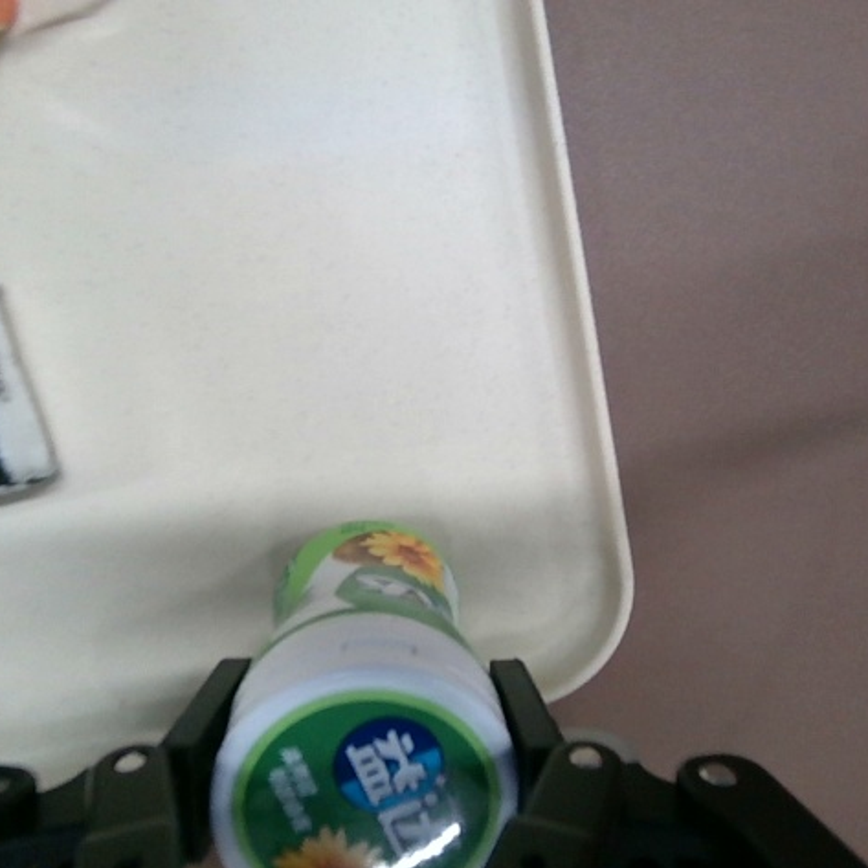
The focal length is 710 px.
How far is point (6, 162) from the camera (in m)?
0.19
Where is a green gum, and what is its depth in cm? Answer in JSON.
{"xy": [367, 734], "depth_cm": 11.6}
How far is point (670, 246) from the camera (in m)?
0.20
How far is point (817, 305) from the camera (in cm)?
20.2
